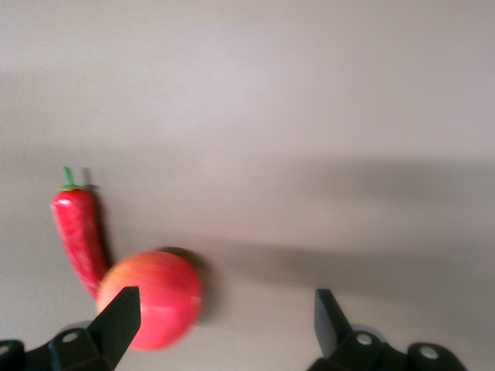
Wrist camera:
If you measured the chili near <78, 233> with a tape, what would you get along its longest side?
11.6 cm
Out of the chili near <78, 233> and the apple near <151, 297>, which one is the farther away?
the chili
